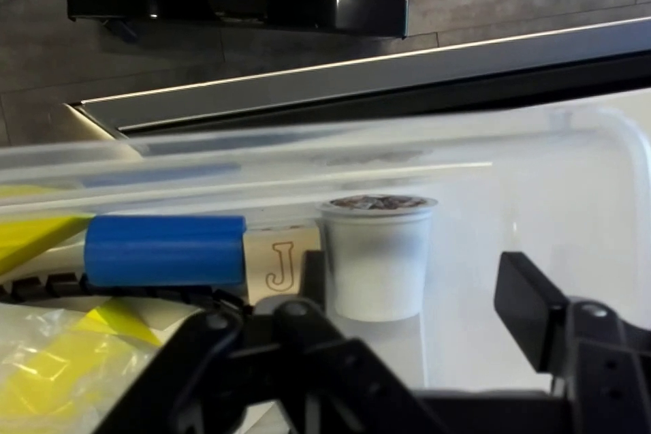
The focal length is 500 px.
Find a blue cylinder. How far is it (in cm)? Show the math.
Position in the image: (146, 250)
Opposite edges: (84, 251), (242, 251)
Apparent span = 242 - 84 = 158 px
Real span ≈ 6.3 cm
Distance = focal length * real span / apparent span = 500 * 6.3 / 158 = 19.9 cm
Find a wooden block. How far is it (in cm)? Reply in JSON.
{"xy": [276, 245], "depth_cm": 20.4}
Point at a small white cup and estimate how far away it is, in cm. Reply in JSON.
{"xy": [376, 236], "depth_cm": 20.5}
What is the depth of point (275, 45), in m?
1.11
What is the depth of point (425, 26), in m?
1.10
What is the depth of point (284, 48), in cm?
111.7
